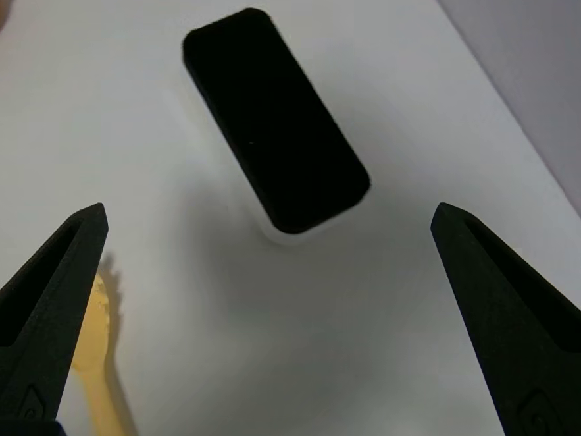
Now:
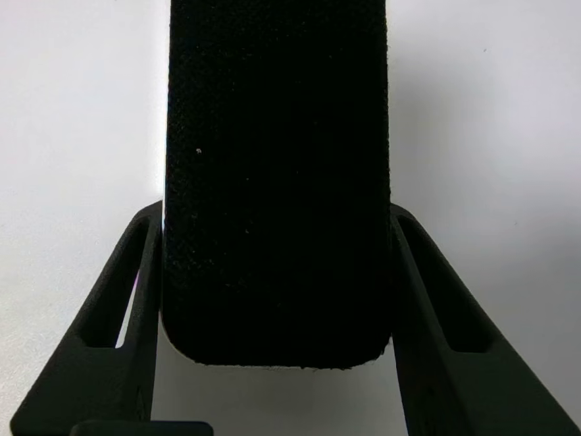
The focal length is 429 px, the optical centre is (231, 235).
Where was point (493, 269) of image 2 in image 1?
[389, 193]
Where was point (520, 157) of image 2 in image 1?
[398, 133]
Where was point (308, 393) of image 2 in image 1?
[301, 268]
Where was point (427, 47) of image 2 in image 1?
[340, 78]
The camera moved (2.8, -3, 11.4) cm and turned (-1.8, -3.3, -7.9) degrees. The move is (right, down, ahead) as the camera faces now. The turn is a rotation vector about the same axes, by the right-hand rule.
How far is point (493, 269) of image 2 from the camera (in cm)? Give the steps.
In image 1: (389, 193)
Lens distortion: small
Without the rotation = (389, 193) rotated by (1.8, 3.3, 7.9) degrees = (424, 203)
Disparity in x = 424 − 493 = -69 px
Pixels from centre = 424 − 231 = 193 px
Depth = (focal length × move right − pixels from centre × move ahead) / disparity = (429 × 2.8 − 193 × 11.4) / (-69) = (1201.2 − 2200.2) / (-69) = -999 / (-69) = 14.5 cm
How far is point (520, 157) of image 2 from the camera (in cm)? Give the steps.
In image 1: (398, 133)
Lens distortion: small
Without the rotation = (398, 133) rotated by (1.8, 3.3, 7.9) degrees = (442, 142)
Disparity in x = 442 − 520 = -78 px
Pixels from centre = 442 − 231 = 211 px
Depth = (focal length × move right − pixels from centre × move ahead) / disparity = (429 × 2.8 − 211 × 11.4) / (-78) = (1201.2 − 2405.4) / (-78) = -1204.2 / (-78) = 15.4 cm
